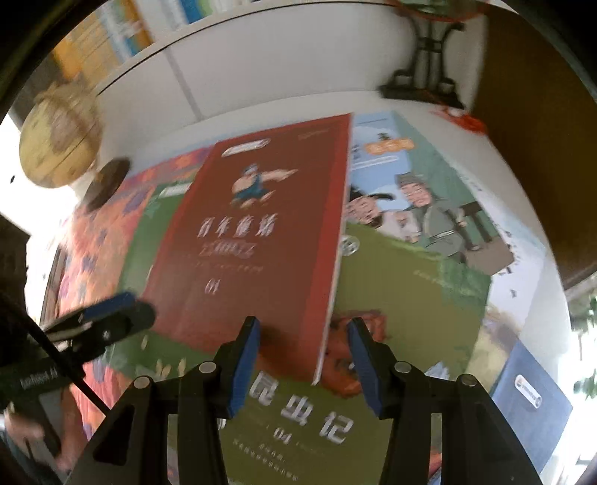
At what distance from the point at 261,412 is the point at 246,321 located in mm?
66

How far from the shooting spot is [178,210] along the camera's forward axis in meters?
0.21

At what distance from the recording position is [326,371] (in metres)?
0.12

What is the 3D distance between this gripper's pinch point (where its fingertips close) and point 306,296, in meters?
0.02

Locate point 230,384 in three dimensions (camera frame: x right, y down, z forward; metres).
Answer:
(-0.024, 0.041, 0.069)

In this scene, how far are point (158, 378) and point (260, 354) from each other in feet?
0.32

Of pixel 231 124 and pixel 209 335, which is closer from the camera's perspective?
pixel 209 335

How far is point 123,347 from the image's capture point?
0.527 feet

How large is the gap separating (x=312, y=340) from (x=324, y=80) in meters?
0.38

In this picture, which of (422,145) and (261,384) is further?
(422,145)

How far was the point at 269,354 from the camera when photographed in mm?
124

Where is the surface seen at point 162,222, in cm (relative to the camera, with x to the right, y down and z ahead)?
(-14.7, -4.4, 20.9)

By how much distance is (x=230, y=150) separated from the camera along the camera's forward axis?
0.732ft

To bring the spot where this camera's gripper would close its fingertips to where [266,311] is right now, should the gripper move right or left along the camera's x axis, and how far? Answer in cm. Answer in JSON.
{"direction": "left", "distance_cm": 2.2}

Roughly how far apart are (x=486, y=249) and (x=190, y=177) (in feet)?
1.01

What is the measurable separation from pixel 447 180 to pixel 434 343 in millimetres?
144

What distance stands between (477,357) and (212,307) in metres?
0.19

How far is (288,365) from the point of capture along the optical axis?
4.67 inches

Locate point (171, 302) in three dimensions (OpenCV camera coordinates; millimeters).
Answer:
(-104, 30, 161)

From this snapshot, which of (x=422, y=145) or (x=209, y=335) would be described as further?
(x=422, y=145)

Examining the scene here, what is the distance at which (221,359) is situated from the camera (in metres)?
0.08

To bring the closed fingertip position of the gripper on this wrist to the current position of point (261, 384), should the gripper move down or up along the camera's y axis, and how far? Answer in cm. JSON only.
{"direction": "down", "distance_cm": 3.8}

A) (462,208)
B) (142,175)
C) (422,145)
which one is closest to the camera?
(462,208)

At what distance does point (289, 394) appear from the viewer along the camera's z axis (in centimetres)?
12.1

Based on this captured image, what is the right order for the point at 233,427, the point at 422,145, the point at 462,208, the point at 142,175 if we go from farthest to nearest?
the point at 142,175, the point at 422,145, the point at 462,208, the point at 233,427

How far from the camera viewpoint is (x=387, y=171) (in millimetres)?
178

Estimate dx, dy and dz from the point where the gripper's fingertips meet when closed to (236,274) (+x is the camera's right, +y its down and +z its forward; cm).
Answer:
(-4.4, -2.9, 2.1)
